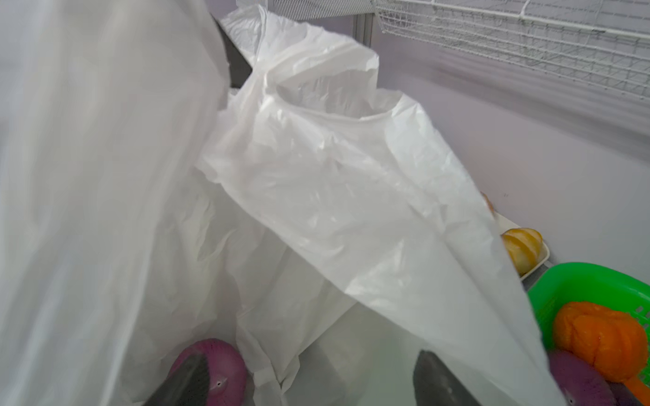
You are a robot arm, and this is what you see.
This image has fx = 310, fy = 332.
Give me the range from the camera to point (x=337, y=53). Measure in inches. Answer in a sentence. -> From the lens, point (x=337, y=53) is about 6.9 inches away.
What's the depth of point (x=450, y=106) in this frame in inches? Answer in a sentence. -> In camera coordinates, point (x=450, y=106) has a depth of 23.0 inches.
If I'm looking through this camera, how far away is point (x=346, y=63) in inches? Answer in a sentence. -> Point (x=346, y=63) has a depth from the camera of 7.0 inches.
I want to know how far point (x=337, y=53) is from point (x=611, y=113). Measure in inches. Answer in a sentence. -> The Euclidean distance from point (x=337, y=53) to point (x=611, y=113) measures 16.2 inches.
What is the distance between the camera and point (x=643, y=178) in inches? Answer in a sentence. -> In camera coordinates, point (x=643, y=178) has a depth of 15.5 inches.
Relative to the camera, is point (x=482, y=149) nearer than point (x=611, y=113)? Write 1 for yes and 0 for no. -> 0
